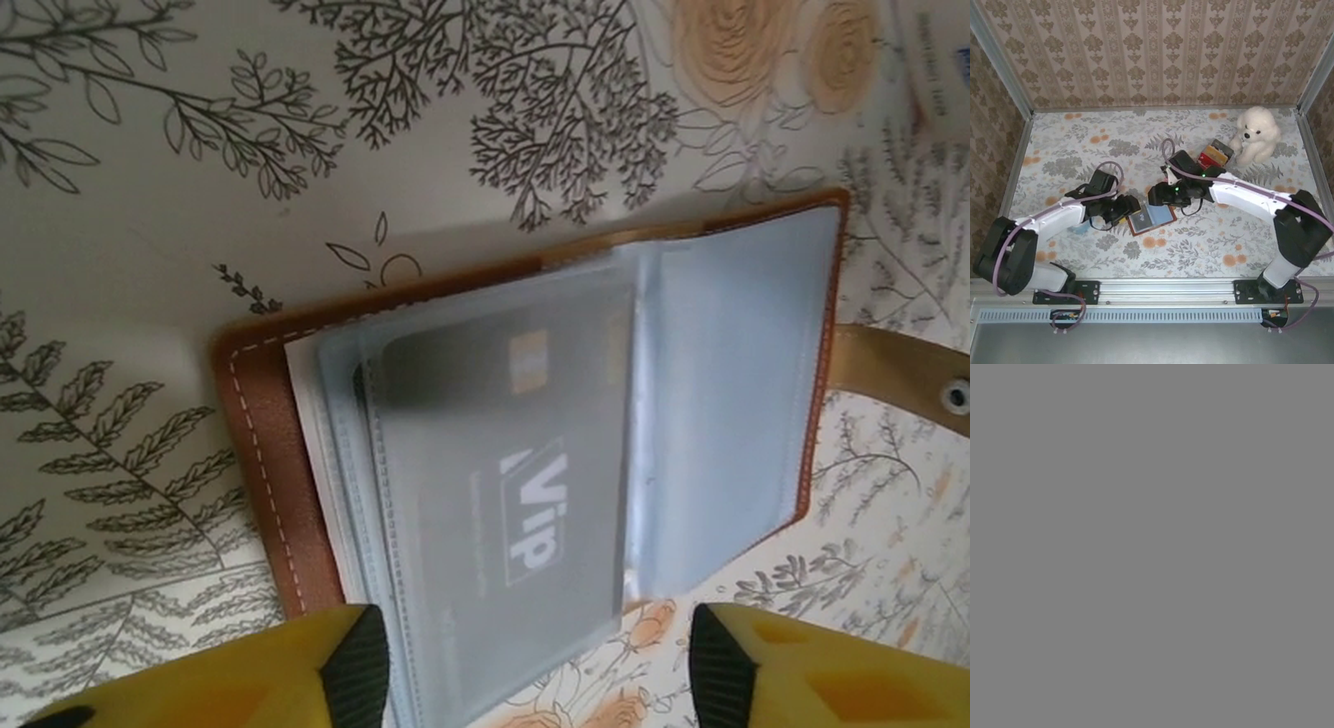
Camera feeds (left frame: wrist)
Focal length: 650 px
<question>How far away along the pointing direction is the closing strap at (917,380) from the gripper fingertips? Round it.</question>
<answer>Approximately 9 cm.</answer>
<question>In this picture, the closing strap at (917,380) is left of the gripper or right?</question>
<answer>Right.</answer>
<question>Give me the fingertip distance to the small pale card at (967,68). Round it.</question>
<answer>Approximately 17 cm.</answer>
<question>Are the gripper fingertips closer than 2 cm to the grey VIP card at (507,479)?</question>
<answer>No.</answer>
